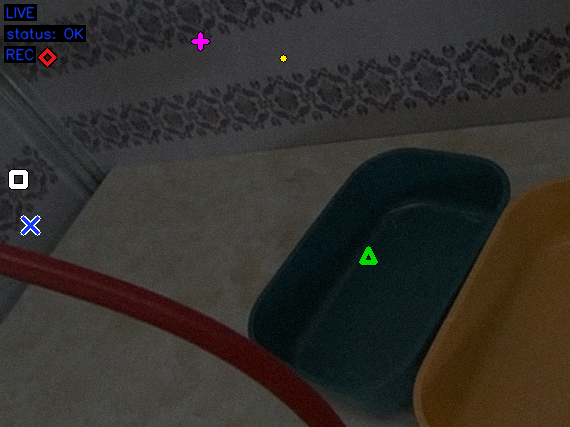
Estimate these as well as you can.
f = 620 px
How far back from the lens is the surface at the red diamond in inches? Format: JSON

{"value_in": 33.0}

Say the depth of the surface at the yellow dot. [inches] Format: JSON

{"value_in": 27.5}

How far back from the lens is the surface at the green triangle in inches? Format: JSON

{"value_in": 23.7}

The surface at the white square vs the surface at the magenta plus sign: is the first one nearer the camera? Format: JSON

{"value": false}

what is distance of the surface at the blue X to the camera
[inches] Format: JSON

{"value_in": 36.4}

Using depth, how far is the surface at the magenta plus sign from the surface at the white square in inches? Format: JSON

{"value_in": 14.5}

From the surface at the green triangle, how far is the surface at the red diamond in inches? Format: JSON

{"value_in": 20.3}

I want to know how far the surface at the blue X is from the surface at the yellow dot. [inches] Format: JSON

{"value_in": 18.4}

